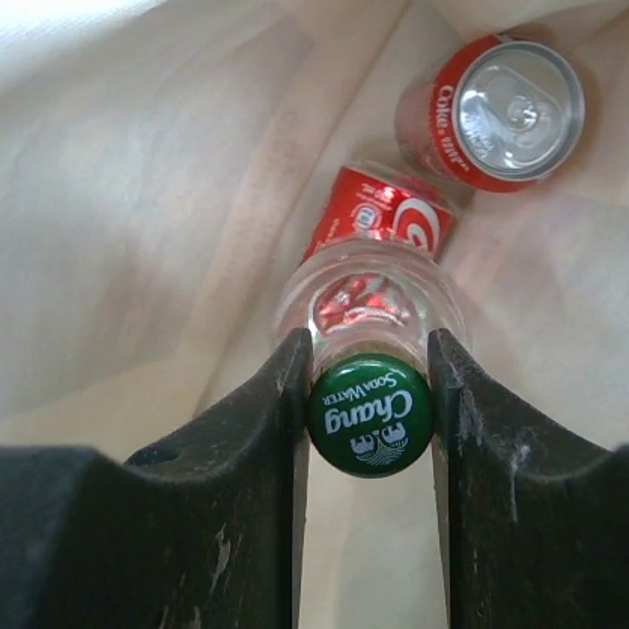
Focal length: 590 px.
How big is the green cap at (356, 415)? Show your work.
Actual size: about 1.9 cm
Edge pixels: (307, 415), (432, 415)
Size in the image = 432 - 307 = 125 px
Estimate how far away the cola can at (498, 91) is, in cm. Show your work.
Actual size: about 5.9 cm
Edge pixels: (468, 183), (516, 37)
Size in the image = sqrt((516 - 468)^2 + (183 - 37)^2) = 154 px
Depth = focal length * actual size / size in the image = 590 * 5.9 / 154 = 22.6 cm
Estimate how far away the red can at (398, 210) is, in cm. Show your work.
Actual size: about 6.6 cm
Edge pixels: (323, 211), (451, 210)
Size in the image = sqrt((451 - 323)^2 + (211 - 210)^2) = 128 px
Depth = focal length * actual size / size in the image = 590 * 6.6 / 128 = 30.4 cm
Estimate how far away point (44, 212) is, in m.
0.174
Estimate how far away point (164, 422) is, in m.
0.312
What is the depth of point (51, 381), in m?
0.205
